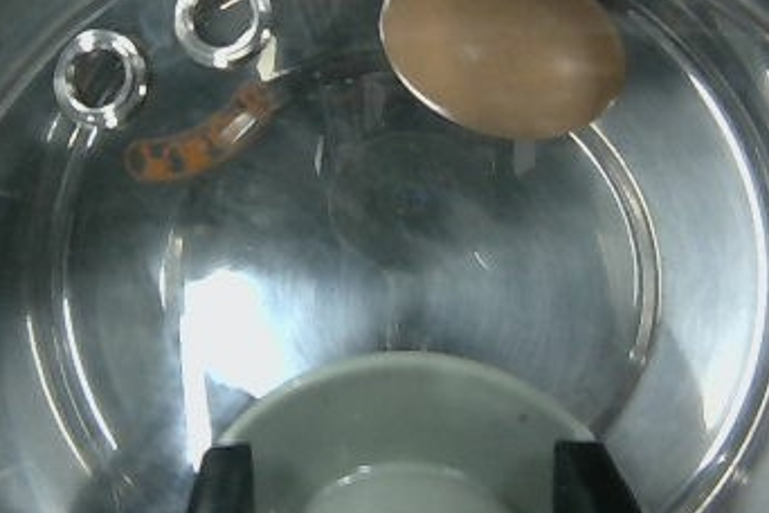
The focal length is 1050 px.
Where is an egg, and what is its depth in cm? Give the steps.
Pixel: (491, 34)
Edges: (386, 3), (621, 87)
Apparent size = sqrt((621 - 386)^2 + (87 - 3)^2) = 250 px
Physical size ≈ 5.7 cm
Depth = focal length * physical size / apparent size = 1050 * 5.7 / 250 = 23.9 cm
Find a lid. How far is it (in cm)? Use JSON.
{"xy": [252, 113], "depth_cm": 27.1}
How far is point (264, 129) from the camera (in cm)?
27.5
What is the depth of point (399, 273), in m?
0.292
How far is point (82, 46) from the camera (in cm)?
21.2
